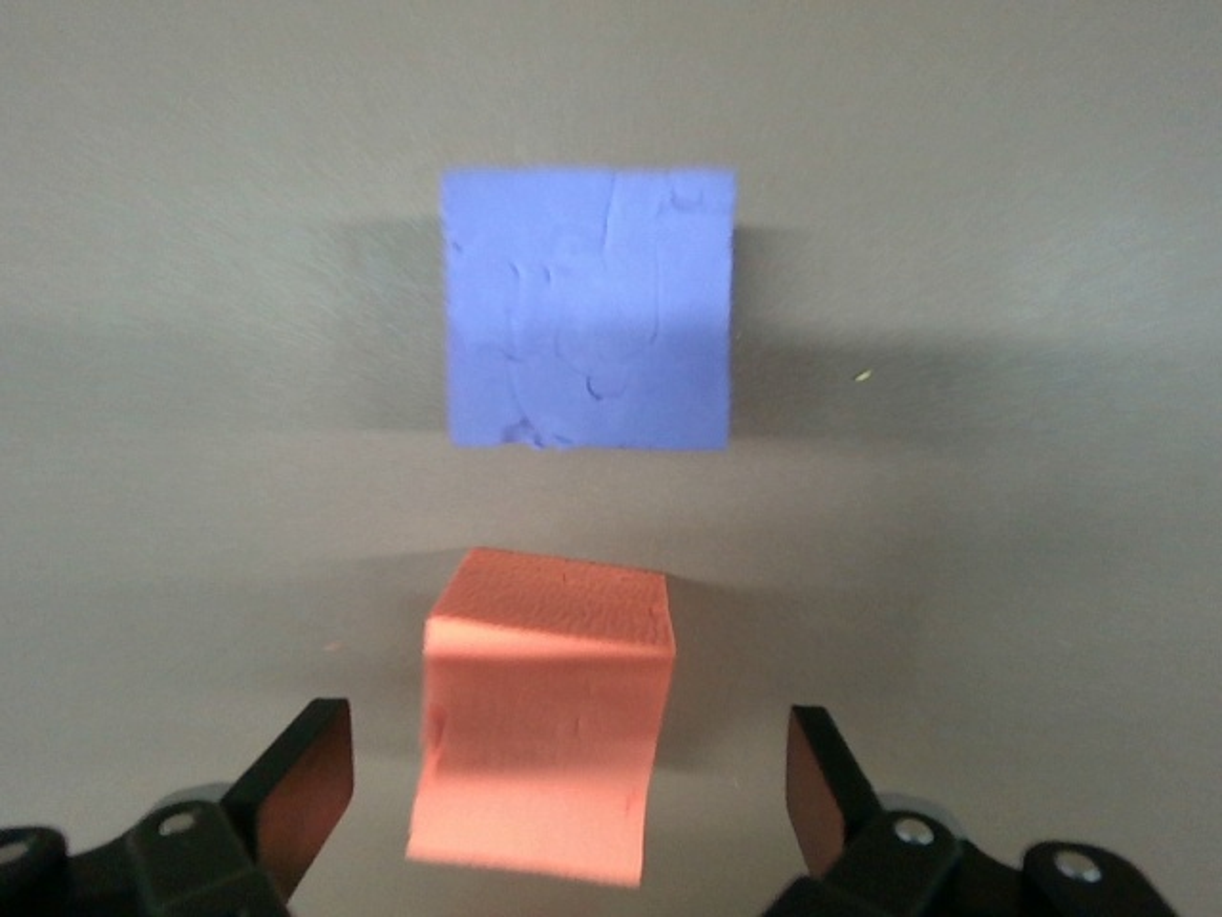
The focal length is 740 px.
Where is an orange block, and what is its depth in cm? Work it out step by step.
Location: (547, 738)
Edges: (423, 701), (660, 730)
Size in the image = sqrt((660 - 423)^2 + (730 - 701)^2) = 239 px
Actual size: about 5.6 cm
Depth = focal length * actual size / size in the image = 740 * 5.6 / 239 = 17.3 cm
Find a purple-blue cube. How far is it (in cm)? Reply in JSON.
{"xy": [589, 306], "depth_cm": 15.9}
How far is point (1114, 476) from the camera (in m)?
0.224
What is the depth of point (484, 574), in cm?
20.6
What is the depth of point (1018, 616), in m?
0.232
